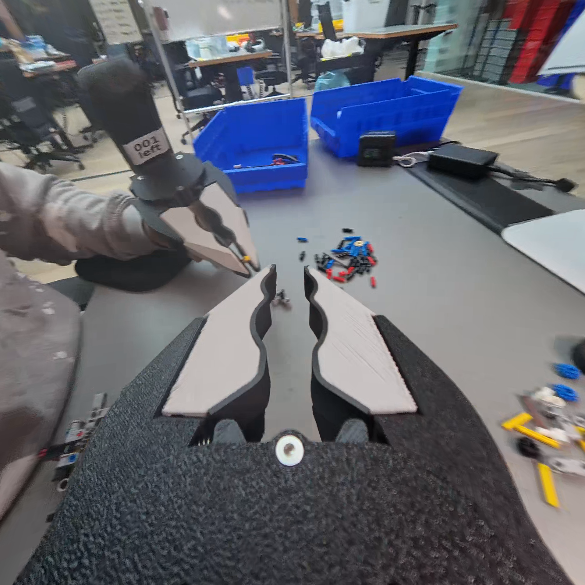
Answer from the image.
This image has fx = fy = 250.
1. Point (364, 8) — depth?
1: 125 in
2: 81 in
1
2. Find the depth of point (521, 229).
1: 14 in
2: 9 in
1
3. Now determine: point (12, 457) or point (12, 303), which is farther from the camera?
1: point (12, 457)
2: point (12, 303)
2
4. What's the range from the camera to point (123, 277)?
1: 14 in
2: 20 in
1
